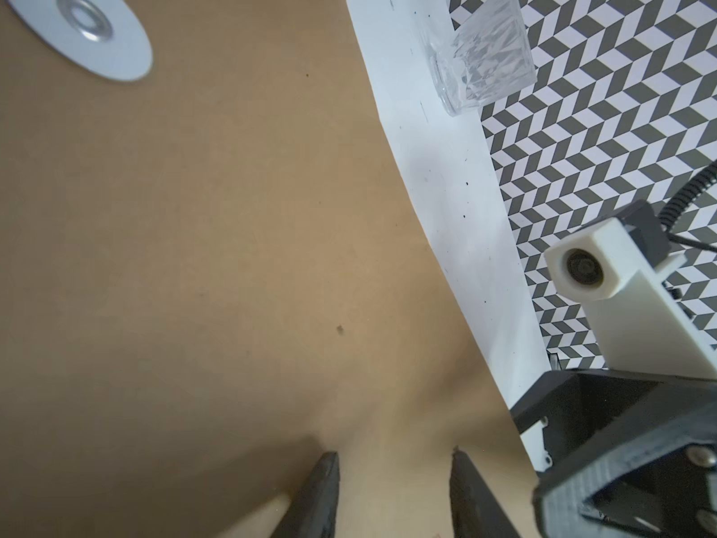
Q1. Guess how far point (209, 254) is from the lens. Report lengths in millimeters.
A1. About 88 mm.

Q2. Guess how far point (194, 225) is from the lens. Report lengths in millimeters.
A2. About 88 mm.

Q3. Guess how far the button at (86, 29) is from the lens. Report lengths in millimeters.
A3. About 84 mm.

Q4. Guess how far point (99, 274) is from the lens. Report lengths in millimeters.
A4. About 71 mm.

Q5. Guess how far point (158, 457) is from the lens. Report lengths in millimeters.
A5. About 66 mm.

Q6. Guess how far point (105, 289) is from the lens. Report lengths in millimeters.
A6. About 71 mm.

